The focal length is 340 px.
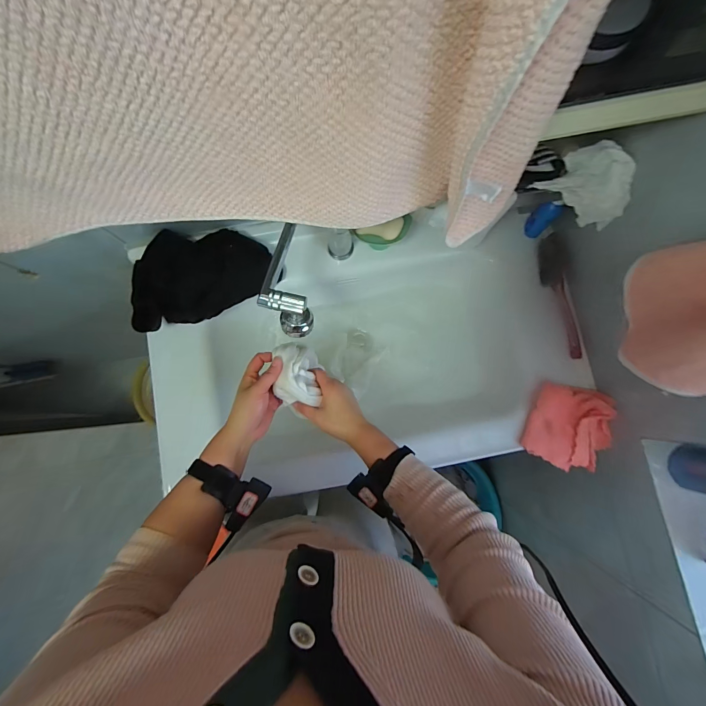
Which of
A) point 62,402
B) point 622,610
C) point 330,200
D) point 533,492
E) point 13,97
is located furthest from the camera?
point 62,402

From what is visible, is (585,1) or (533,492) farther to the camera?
(533,492)

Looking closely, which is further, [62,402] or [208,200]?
[62,402]

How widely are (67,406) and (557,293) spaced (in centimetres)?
175.4

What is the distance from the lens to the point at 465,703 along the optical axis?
7.79 inches

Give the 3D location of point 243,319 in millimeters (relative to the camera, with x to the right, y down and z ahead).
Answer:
(-231, -71, 719)

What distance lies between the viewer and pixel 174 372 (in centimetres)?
64.4

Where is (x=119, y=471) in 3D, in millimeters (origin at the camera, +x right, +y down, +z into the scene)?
(-931, 475, 1361)

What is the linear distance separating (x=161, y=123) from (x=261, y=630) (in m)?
0.355

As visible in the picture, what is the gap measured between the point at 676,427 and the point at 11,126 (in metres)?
0.791

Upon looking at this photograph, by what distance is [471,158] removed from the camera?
24.8 cm

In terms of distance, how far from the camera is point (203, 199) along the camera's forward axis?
12.54 inches

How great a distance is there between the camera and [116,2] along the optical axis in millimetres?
165

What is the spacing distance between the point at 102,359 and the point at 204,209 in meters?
1.450

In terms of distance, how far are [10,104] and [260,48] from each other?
0.162 meters

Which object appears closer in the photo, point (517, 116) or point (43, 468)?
point (517, 116)

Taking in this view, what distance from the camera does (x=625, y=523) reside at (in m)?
0.635

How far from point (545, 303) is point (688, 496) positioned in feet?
1.201

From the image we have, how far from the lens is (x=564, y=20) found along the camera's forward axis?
0.176 meters

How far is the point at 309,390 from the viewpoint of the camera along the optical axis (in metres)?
0.520

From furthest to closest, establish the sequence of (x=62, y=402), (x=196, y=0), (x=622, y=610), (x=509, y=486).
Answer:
(x=62, y=402), (x=509, y=486), (x=622, y=610), (x=196, y=0)

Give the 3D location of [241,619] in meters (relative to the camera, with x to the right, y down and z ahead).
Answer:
(-0.078, 0.186, 0.238)

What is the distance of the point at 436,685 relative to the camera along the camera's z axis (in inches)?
8.10
